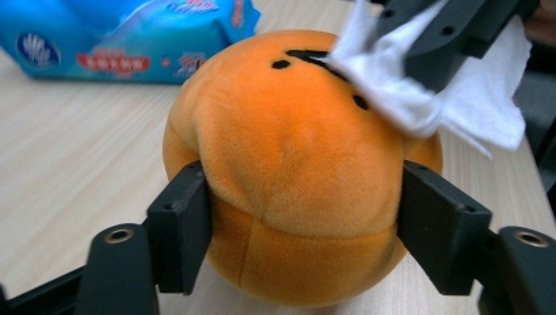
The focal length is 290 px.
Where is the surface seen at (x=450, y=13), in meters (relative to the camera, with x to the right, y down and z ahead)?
(0.046, -0.038, 0.075)

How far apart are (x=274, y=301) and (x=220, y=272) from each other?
1.9 cm

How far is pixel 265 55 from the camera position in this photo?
8.8 cm

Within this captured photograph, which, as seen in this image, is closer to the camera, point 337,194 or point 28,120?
point 337,194

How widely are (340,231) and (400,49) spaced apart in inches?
2.01

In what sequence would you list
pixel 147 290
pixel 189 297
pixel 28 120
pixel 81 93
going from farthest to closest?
pixel 81 93, pixel 28 120, pixel 189 297, pixel 147 290

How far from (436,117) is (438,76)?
0.012m

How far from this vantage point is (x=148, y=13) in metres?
0.219

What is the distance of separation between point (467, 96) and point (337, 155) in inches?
1.94

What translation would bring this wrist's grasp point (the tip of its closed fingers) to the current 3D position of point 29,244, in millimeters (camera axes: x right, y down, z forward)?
(-149, 42, 45)

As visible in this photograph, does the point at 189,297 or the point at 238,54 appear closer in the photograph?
the point at 238,54

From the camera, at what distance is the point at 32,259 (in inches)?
6.04

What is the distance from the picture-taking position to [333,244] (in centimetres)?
7.7

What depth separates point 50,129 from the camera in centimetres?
22.0

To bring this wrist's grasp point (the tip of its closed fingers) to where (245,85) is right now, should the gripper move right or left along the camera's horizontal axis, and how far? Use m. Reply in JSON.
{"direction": "left", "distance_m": 0.019}

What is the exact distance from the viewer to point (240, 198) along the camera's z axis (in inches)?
3.11

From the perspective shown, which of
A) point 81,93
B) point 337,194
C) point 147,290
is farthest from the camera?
point 81,93

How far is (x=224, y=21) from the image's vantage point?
0.224m

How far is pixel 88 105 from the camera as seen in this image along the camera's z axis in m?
0.240

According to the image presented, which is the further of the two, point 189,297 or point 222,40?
point 222,40

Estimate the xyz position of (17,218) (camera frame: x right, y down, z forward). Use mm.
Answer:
(-156, 36, 169)

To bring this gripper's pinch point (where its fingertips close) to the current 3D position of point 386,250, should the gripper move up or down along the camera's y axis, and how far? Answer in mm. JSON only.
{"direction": "down", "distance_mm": 20}

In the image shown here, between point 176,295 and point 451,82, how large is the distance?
0.151 m

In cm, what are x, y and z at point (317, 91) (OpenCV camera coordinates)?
(1.1, -1.8, 7.8)

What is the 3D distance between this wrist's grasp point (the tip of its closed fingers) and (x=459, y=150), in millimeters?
164

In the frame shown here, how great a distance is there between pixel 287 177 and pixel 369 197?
23 millimetres

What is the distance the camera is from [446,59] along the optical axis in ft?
0.254
